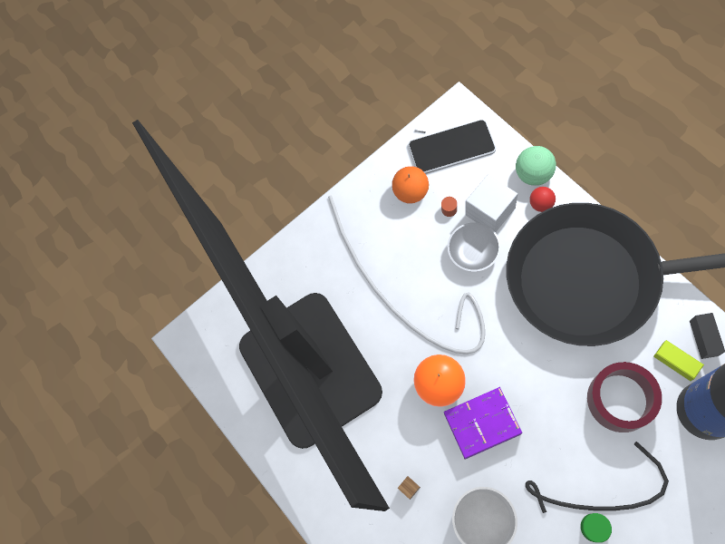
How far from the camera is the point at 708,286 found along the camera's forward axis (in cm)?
184.0

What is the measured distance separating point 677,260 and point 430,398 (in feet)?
1.447

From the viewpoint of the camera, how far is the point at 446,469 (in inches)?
42.85

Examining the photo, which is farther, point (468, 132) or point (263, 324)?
point (468, 132)

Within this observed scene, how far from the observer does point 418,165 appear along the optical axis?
1.256 metres

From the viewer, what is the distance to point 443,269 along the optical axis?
119.5cm

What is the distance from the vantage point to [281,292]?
1220 mm

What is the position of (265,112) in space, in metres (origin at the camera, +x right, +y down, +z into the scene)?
(-0.299, -0.493, 2.193)

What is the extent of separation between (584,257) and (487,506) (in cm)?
42.9

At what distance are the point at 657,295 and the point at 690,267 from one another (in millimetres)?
66

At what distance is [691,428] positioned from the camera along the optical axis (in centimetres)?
104.0

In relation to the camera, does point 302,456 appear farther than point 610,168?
No

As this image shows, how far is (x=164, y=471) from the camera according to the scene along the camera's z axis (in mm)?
1867

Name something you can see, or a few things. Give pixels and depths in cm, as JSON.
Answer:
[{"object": "cylinder", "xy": [595, 528], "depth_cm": 101.1}, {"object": "cube", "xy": [490, 203], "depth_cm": 115.8}]

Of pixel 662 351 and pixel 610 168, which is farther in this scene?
pixel 610 168

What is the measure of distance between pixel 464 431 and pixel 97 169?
1599 millimetres

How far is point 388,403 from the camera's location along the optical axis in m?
1.133

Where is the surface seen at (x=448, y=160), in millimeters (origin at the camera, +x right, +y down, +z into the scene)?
(151, -196, 1252)
